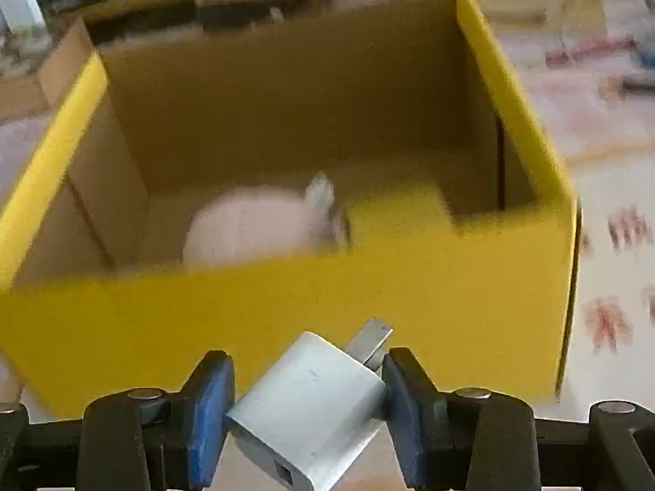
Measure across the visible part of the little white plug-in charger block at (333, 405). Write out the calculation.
Real size ≈ 2.4 cm
Endpoints: (279, 359), (373, 438)
Size in the image = √((373 - 279)² + (438 - 359)²) = 123 px
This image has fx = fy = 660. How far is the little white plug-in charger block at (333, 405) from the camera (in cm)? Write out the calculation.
Depth = focal length × real size / size in the image = 660 × 2.4 / 123 = 12.9 cm
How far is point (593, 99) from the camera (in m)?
0.45
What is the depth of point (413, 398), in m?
0.10
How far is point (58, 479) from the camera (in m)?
0.08
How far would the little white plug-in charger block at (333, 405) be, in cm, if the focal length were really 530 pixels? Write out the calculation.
Depth = focal length × real size / size in the image = 530 × 2.4 / 123 = 10.3 cm
